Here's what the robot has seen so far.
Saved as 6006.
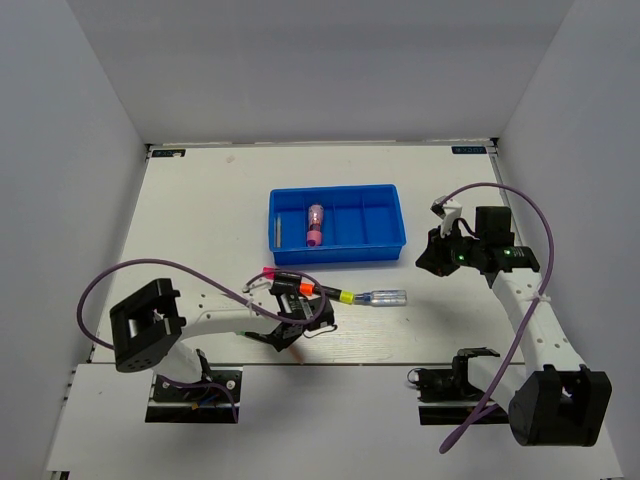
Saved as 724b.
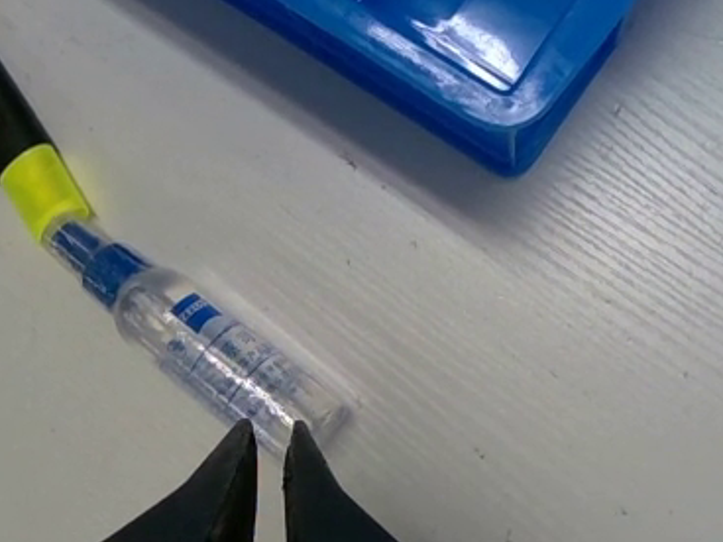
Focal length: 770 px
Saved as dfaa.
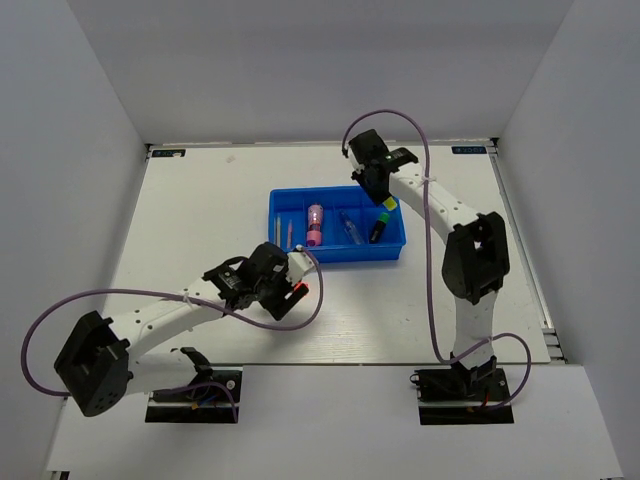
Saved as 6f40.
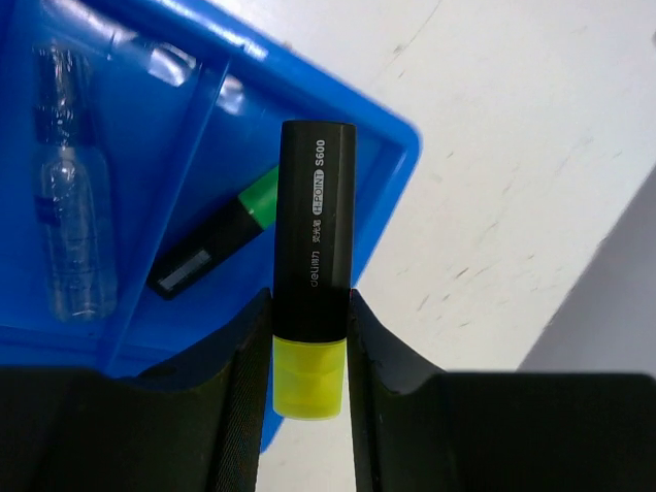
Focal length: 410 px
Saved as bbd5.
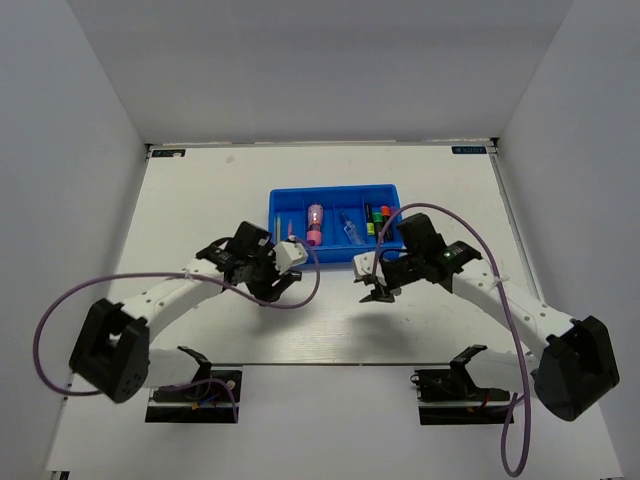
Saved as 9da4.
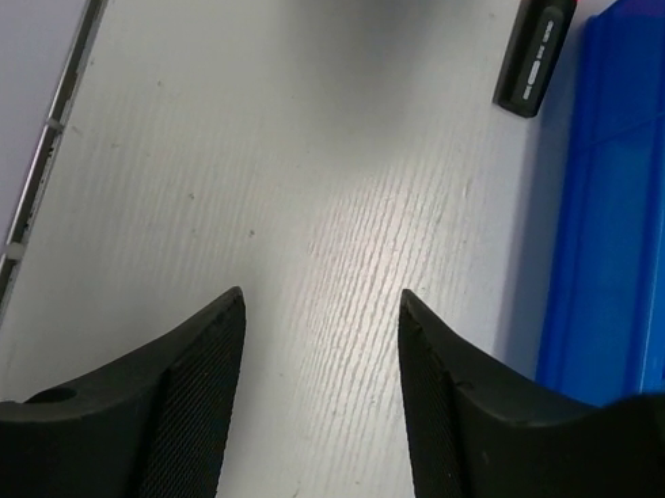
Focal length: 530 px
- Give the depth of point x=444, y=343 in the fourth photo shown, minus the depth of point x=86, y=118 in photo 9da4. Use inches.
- 4.8 inches.
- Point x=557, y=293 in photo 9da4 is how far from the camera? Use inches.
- Around 11.2 inches.
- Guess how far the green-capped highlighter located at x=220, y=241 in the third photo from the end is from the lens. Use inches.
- Around 9.3 inches.
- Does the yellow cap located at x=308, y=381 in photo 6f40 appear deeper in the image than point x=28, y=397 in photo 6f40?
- Yes.
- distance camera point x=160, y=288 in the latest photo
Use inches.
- Around 10.3 inches.
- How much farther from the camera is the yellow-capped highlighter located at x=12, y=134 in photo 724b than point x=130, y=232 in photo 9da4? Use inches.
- 1.6 inches.
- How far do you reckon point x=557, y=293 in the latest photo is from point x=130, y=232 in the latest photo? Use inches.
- Around 8.8 inches.
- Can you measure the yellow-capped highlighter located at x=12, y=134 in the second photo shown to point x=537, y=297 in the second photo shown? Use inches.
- Around 8.3 inches.
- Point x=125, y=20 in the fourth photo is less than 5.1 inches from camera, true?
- No.
